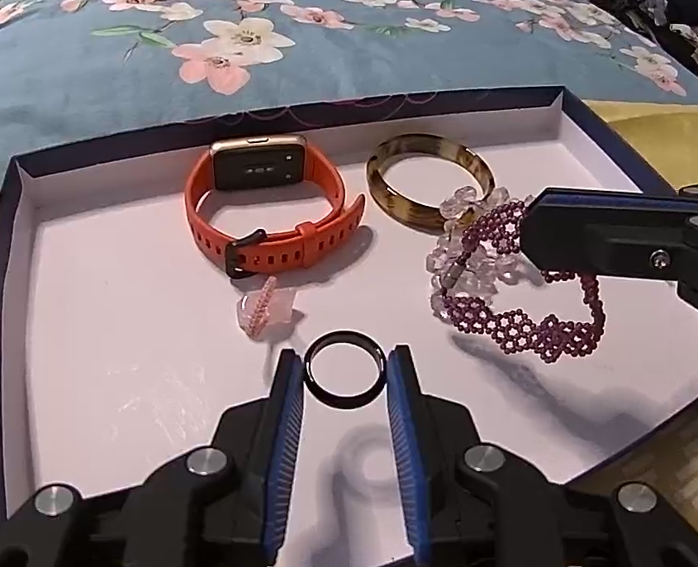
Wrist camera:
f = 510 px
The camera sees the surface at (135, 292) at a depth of 7.2 inches.
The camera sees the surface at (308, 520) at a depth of 5.5 inches.
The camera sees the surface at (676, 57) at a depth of 46.4 inches.
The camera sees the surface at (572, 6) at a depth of 29.7 inches.
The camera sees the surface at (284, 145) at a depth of 8.3 inches.
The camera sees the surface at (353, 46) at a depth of 19.2 inches.
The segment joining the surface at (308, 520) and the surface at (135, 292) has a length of 4.2 inches.
